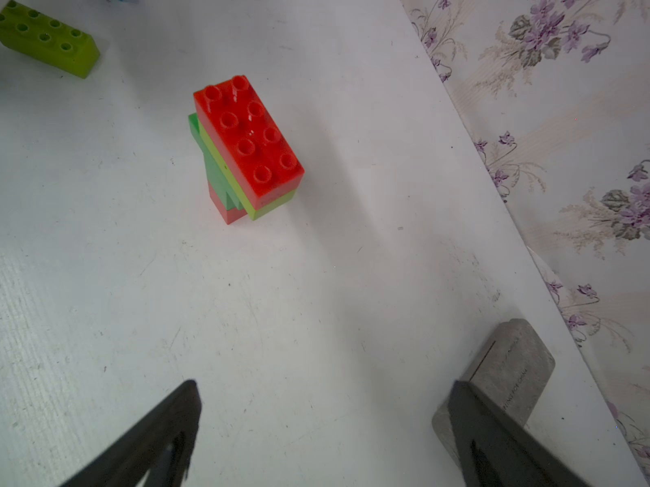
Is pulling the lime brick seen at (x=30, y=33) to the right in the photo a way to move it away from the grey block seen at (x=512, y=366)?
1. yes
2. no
2.

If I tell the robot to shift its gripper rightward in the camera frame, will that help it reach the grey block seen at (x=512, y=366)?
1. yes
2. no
1.

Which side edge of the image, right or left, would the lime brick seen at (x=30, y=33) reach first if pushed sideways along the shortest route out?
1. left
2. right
1.

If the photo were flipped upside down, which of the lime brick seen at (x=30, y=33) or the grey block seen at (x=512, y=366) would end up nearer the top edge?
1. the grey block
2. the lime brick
1.

